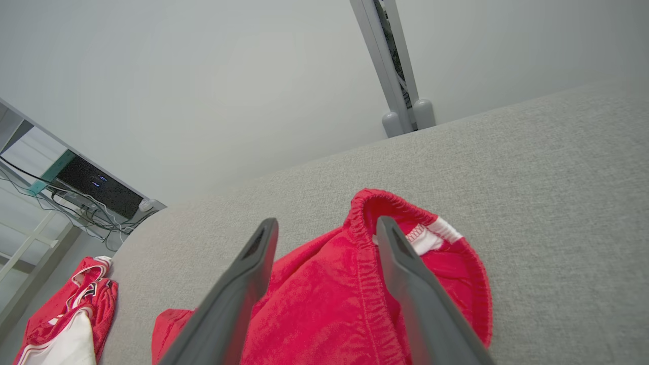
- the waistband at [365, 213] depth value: 6.2in.
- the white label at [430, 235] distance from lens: 6.9in.
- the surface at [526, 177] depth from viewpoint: 7.8in.
